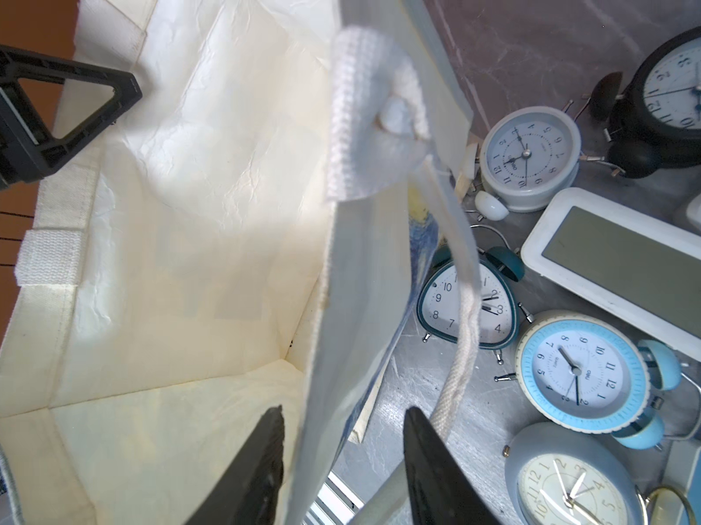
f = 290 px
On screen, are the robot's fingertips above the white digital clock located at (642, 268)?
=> no
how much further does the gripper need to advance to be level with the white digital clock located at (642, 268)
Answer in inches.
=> 5.2
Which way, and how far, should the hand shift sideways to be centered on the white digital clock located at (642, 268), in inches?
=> right 8.7
